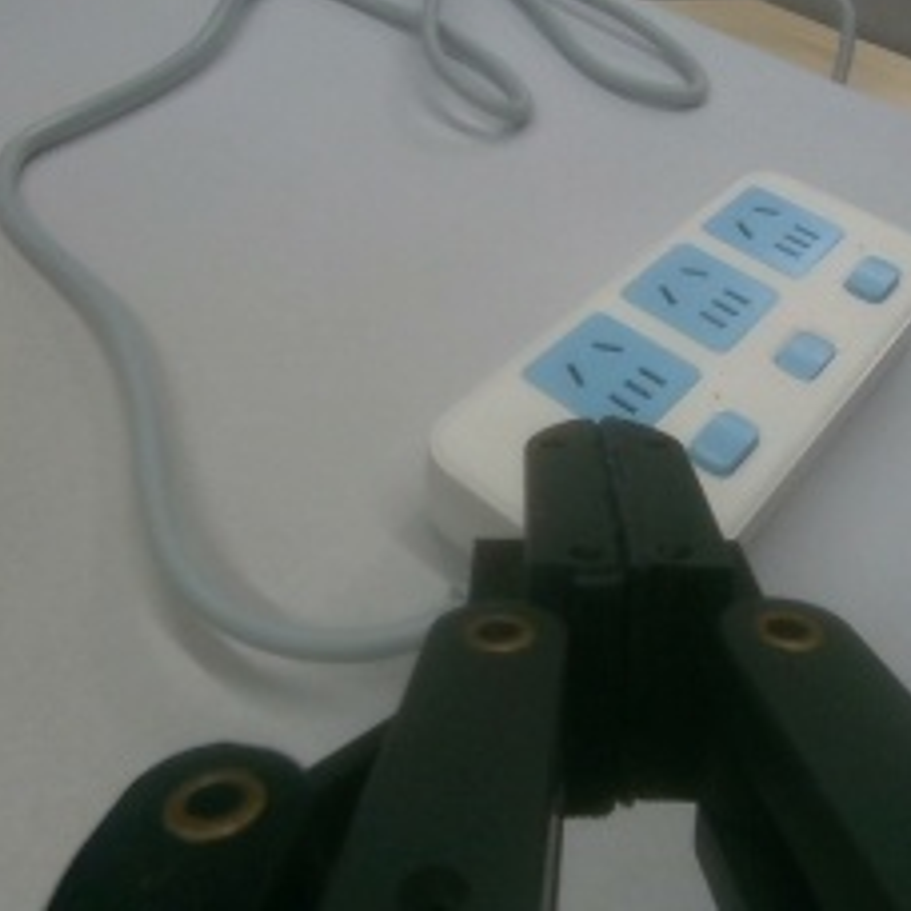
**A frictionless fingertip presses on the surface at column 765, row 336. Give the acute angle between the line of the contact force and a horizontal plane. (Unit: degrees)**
89°.

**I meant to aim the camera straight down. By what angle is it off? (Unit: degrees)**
37°.

